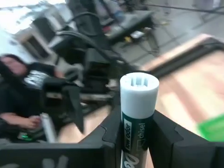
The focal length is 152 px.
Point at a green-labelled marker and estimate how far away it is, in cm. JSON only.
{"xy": [137, 122], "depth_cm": 7.6}
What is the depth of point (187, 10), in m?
3.388
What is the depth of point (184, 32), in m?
2.740
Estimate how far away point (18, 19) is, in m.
3.478
